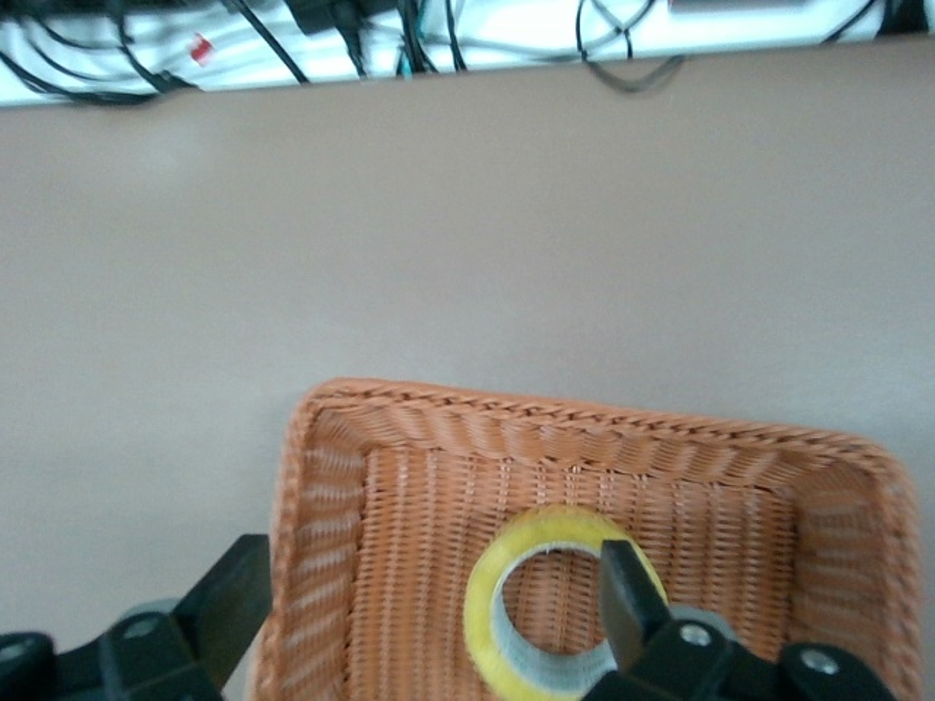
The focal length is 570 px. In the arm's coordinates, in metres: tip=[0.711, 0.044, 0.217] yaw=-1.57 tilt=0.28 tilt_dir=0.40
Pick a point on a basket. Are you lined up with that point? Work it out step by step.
Basket: pixel (780, 529)
Spot straight below the gripper: (494, 505)
Gap right in the image ≈ 0.178 m
Gap up in the image ≈ -0.017 m
Image right, in the arm's axes = (cos(yaw), sin(yaw)) = (cos(-1.57), sin(-1.57)) = (0.001, -1.000)
Image up, in the arm's axes = (-sin(yaw), cos(yaw)) = (1.000, 0.001)
Move = gap right * image right + gap up * image up = 0.178 * (0.001, -1.000) + (-0.017) * (1.000, 0.001) = (-0.017, -0.178) m
Goal = tip + move = (0.711, 0.044) + (-0.017, -0.178) = (0.694, -0.134) m
Distance to move = sqrt((-0.017)^2 + (-0.178)^2) = 0.179 m
Lined up (within 0.02 m)? 0.179 >= 0.02, so no
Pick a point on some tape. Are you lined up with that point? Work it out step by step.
Tape: pixel (523, 672)
Spot straight below the gripper: (494, 505)
Gap right in the image ≈ 0.018 m
Gap up in the image ≈ -0.089 m
Image right, in the arm's axes = (cos(yaw), sin(yaw)) = (cos(-1.57), sin(-1.57)) = (0.001, -1.000)
Image up, in the arm's axes = (-sin(yaw), cos(yaw)) = (1.000, 0.001)
Move = gap right * image right + gap up * image up = 0.018 * (0.001, -1.000) + (-0.089) * (1.000, 0.001) = (-0.089, -0.018) m
Goal = tip + move = (0.711, 0.044) + (-0.089, -0.018) = (0.622, 0.026) m
Distance to move = sqrt((-0.089)^2 + (-0.018)^2) = 0.091 m
Lined up (within 0.02 m)? 0.091 >= 0.02, so no
